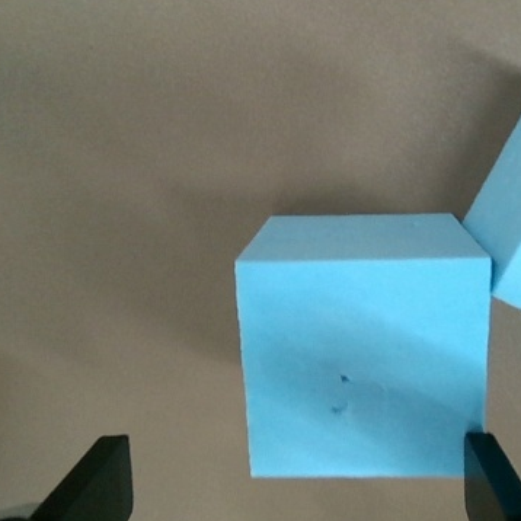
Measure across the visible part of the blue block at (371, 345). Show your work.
Real size ≈ 6.1 cm
Edges: (240, 345), (486, 345)
Apparent size = 486 - 240 = 246 px
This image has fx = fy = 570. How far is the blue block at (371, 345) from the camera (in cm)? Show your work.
Depth = focal length · real size / apparent size = 570 · 6.1 / 246 = 14.1 cm
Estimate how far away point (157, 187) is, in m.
0.19
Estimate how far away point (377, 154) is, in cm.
18.8
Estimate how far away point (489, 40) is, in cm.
17.9
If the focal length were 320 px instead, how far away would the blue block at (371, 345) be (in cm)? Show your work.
Depth = focal length · real size / apparent size = 320 · 6.1 / 246 = 7.9 cm
